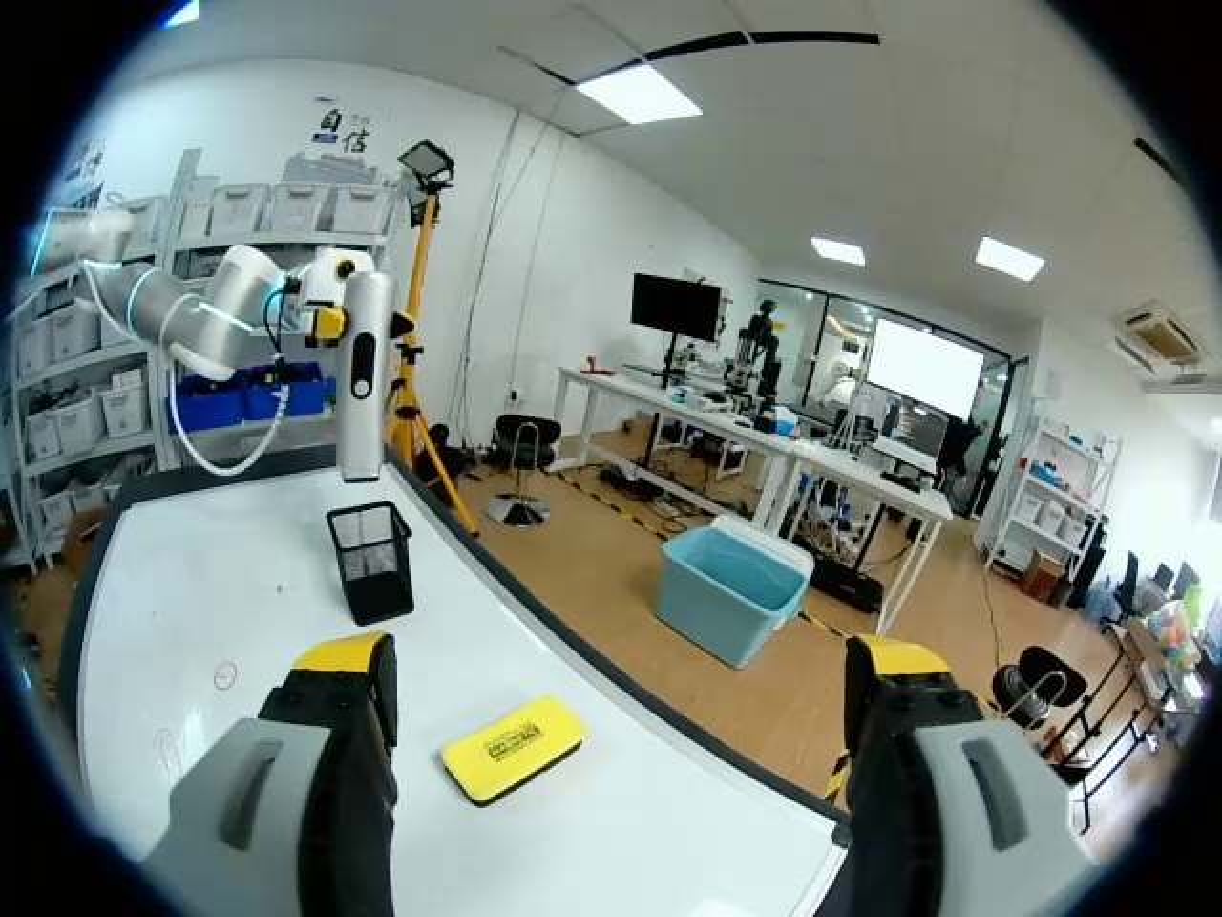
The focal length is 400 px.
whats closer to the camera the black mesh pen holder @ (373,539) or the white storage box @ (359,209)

the black mesh pen holder

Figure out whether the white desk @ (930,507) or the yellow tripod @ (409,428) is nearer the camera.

the white desk

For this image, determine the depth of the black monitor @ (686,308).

approx. 234.9 cm

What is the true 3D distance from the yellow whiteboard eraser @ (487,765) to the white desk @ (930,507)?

approx. 174.7 cm

